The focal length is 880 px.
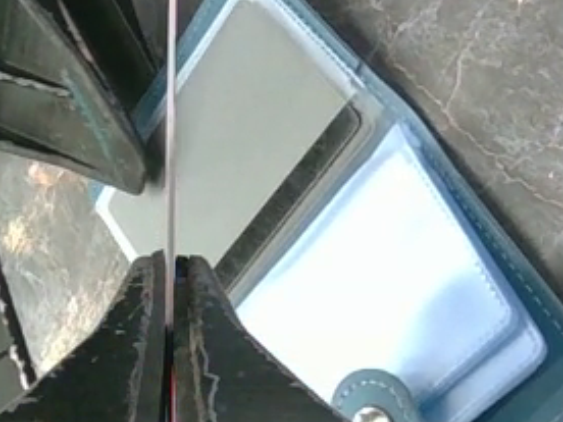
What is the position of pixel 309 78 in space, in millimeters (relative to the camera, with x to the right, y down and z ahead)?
(7, -36, 238)

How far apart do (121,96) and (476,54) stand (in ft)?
0.384

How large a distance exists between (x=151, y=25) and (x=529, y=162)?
169 mm

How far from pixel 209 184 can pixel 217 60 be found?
0.121 ft

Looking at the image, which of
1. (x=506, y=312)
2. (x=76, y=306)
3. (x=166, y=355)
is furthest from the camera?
(x=76, y=306)

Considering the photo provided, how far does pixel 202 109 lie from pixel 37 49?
2.13 inches

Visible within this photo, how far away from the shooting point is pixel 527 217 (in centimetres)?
19.9

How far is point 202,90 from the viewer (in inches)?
10.40

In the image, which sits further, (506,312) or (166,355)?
(506,312)

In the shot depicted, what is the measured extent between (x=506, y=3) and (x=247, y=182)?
0.084 m

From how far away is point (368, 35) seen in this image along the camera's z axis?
24.2 cm

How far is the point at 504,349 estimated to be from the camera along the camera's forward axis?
0.180 metres

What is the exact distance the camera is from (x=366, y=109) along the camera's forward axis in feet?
0.737

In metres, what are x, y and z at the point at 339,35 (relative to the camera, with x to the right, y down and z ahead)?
(0.016, -0.049, 0.249)

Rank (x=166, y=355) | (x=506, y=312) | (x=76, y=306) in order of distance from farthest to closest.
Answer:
1. (x=76, y=306)
2. (x=506, y=312)
3. (x=166, y=355)

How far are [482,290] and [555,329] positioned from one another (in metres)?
0.016

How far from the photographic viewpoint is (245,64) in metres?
0.253

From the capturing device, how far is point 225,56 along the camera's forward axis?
10.15 inches

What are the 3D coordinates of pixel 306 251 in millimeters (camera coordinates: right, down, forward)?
(6, 10, 232)

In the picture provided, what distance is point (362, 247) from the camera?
21.6cm

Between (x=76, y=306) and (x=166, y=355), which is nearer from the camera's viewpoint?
(x=166, y=355)

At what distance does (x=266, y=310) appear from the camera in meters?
0.240
